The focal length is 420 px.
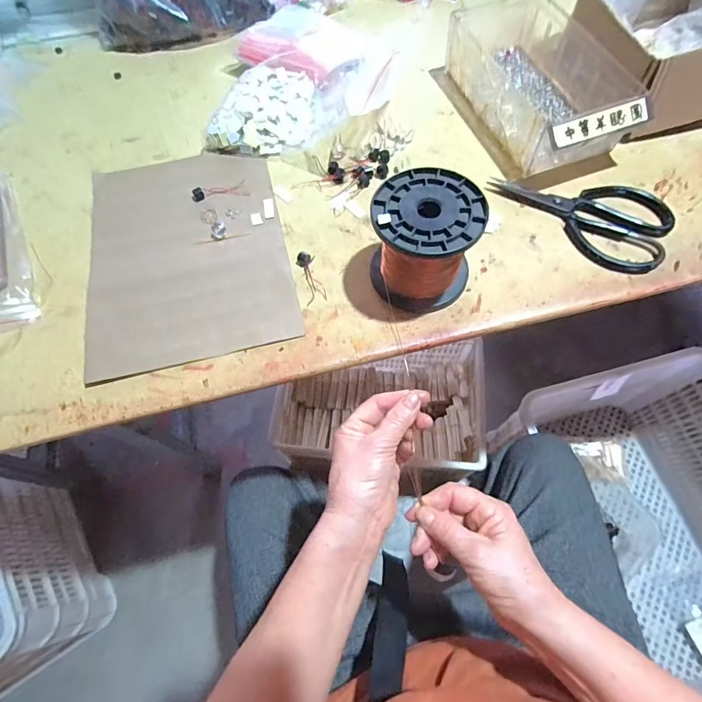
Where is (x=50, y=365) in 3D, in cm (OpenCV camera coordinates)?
(-28.7, 1.4, 40.1)

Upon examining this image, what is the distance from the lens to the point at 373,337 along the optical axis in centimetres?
39.5

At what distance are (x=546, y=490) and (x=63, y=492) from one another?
106.4 cm

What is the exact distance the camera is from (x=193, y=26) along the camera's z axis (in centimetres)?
60.1

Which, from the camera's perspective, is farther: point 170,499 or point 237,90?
point 170,499

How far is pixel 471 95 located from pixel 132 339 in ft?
1.625

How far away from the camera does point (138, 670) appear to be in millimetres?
984

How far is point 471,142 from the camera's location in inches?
19.85

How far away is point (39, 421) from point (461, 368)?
84.9 centimetres

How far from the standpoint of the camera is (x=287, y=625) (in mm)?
296

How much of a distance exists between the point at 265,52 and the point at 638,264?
0.515 metres

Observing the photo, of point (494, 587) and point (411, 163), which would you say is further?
point (411, 163)

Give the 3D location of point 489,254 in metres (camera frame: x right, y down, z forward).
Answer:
(0.144, -0.101, 0.437)

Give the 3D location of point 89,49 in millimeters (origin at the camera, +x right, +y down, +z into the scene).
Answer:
(-386, -445, 620)

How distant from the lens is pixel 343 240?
451mm

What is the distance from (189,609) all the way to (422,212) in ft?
3.540

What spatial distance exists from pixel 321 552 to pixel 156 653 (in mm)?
990

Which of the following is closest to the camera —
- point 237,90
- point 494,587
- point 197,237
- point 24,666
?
point 494,587

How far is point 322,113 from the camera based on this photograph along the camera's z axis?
0.526 m

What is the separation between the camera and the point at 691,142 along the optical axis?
49.6cm

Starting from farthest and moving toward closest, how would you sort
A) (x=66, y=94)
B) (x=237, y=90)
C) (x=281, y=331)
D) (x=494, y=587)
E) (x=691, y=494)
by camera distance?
(x=691, y=494) > (x=66, y=94) > (x=237, y=90) > (x=281, y=331) > (x=494, y=587)

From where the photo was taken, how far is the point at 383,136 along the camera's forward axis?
19.90 inches

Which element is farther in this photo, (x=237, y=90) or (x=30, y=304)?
(x=237, y=90)
